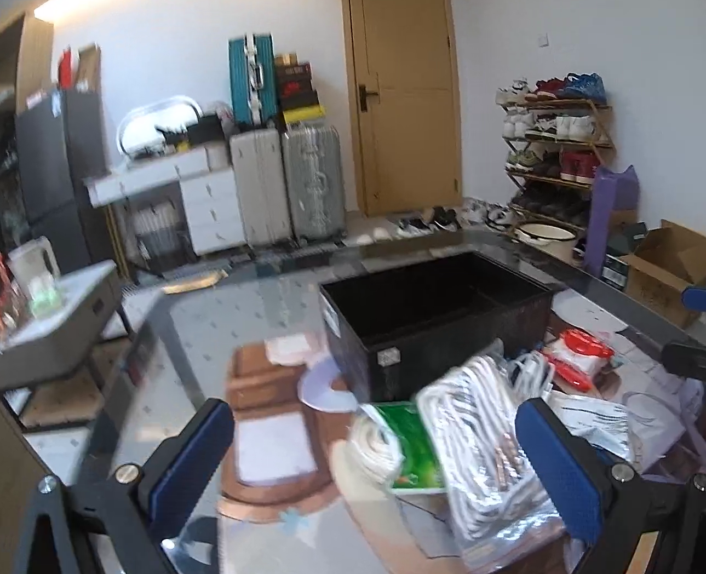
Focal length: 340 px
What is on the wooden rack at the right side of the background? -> Pairs of shoes
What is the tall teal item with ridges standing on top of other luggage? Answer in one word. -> Suitcase
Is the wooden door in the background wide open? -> No, the door is closed.
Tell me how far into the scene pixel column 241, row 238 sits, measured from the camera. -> The distance between the lens and pixel column 241, row 238 is 2.02 meters.
